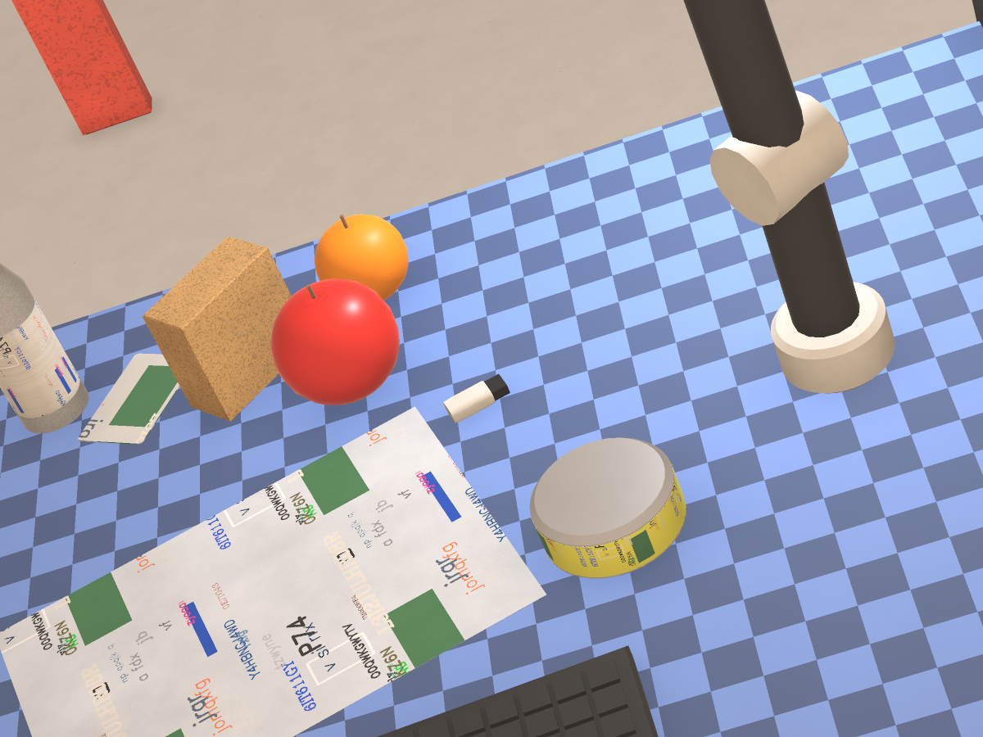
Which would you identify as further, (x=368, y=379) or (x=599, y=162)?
(x=599, y=162)

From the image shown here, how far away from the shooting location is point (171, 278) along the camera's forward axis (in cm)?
329.6

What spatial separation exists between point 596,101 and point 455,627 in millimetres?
2045

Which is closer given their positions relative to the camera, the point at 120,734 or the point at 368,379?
the point at 120,734

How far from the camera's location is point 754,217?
4.258 ft

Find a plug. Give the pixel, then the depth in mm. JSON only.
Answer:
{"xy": [476, 398], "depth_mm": 1450}

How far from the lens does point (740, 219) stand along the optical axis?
4.984 ft

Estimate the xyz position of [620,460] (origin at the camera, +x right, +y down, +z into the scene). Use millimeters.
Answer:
(73, 52, 1328)

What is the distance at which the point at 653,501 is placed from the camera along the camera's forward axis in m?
1.29

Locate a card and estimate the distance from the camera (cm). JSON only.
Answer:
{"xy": [133, 402], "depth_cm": 158.0}

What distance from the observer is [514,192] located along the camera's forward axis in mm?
1624

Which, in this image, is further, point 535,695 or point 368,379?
point 368,379

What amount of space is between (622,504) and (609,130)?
1968mm

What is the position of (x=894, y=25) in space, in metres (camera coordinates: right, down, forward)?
(0.551, -0.469, 3.195)

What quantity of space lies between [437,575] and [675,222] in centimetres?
32.2

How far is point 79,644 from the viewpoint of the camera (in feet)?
4.63

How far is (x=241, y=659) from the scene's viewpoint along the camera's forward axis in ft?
4.45

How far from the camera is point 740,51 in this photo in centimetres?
123.2

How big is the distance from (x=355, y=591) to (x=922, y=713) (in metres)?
0.36
